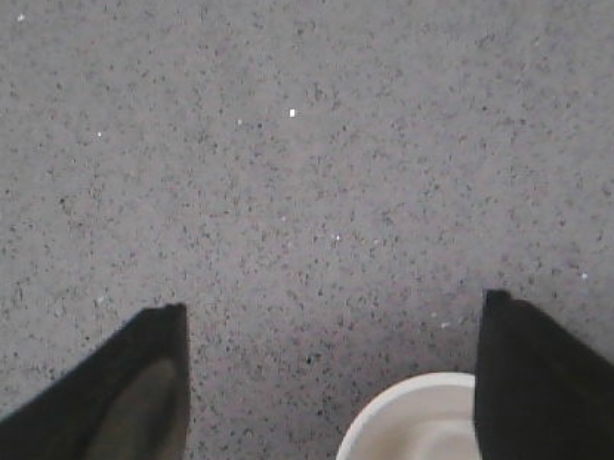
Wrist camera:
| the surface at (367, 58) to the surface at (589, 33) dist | 5.5 inches |
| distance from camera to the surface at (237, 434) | 15.5 inches |
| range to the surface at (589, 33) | 17.6 inches |
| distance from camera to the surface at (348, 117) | 18.0 inches |
